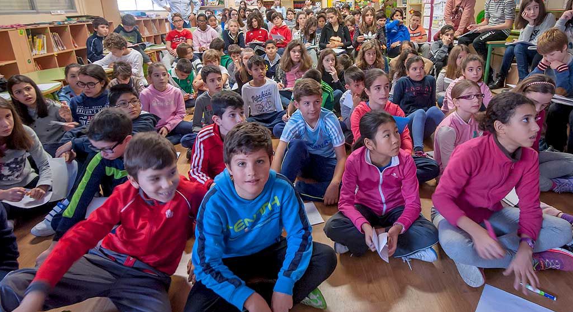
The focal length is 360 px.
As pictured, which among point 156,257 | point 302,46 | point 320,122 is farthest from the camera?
point 302,46

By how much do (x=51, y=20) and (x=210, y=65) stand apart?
3.40 metres

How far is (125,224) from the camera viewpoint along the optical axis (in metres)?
1.29

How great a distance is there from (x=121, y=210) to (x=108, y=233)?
104mm

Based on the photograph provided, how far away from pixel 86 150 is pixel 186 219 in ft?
3.57

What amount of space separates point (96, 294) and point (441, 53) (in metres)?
4.42

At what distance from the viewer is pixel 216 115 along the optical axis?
1.92 m

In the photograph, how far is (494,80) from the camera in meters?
4.11

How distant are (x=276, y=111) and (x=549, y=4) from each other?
3341mm

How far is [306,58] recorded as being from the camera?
12.3 ft

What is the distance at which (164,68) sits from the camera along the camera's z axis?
309 centimetres

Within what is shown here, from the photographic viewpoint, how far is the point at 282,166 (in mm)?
2063

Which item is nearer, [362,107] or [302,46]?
[362,107]

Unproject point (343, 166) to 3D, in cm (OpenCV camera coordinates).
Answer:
(33, 6, 205)

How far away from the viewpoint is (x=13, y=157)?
1979mm

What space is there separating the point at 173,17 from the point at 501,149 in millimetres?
6086

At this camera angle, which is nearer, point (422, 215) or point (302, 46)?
point (422, 215)

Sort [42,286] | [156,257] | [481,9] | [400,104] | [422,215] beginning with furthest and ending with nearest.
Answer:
[481,9] > [400,104] > [422,215] > [156,257] > [42,286]

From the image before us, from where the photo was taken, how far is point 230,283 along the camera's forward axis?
117 centimetres

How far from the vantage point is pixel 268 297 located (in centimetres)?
126

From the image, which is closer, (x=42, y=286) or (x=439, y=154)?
(x=42, y=286)

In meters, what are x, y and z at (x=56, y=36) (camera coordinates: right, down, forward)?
(-3.06, -1.60, 4.97)

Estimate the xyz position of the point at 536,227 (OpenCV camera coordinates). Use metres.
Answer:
(0.95, 0.27, 1.32)
